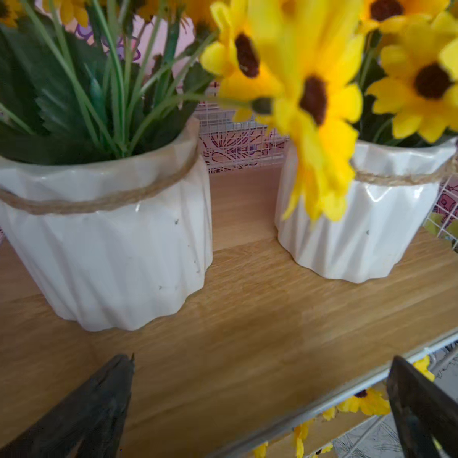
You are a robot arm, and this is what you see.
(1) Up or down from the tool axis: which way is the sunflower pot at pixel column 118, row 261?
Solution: Up
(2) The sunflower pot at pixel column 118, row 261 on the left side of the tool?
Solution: Yes
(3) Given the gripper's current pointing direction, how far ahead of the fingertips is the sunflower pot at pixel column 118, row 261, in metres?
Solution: 0.020 m
